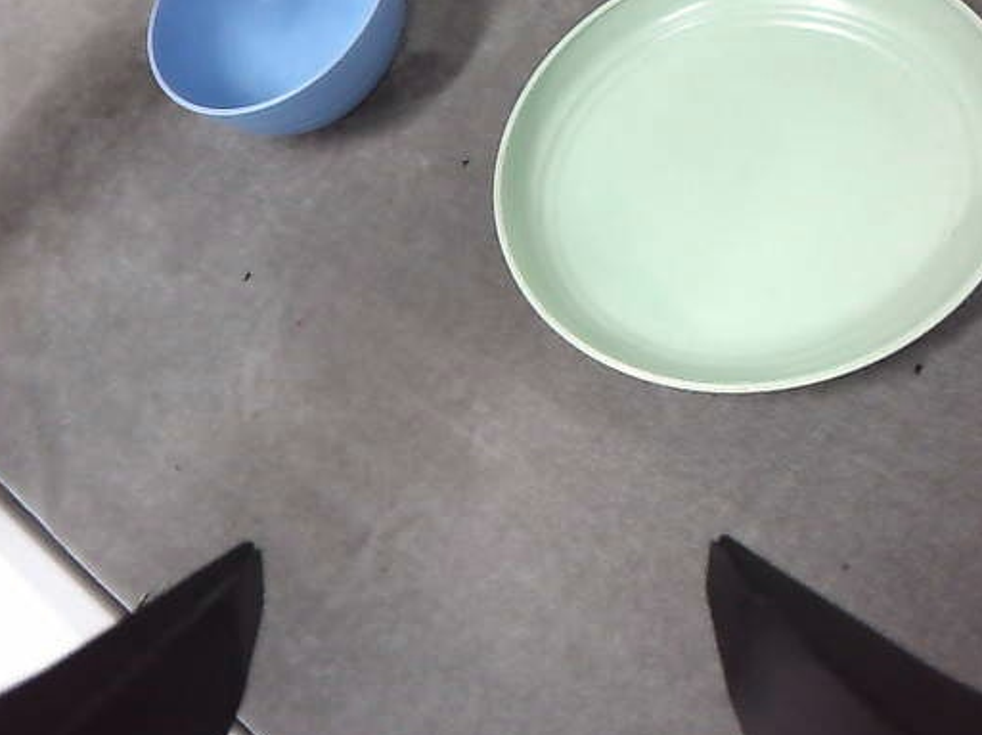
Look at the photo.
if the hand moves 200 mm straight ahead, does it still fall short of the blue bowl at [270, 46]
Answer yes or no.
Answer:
yes
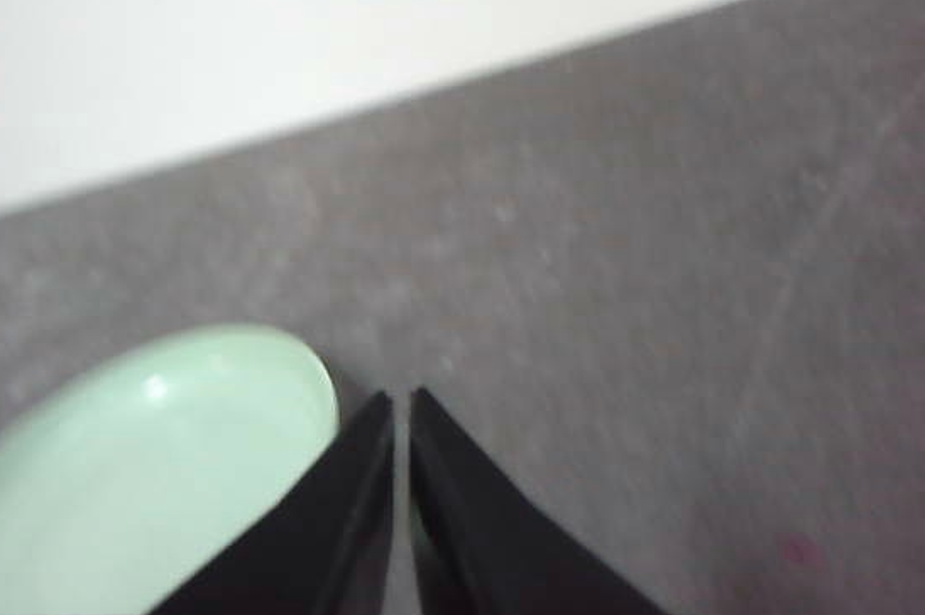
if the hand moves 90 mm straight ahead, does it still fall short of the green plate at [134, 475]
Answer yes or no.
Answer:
yes
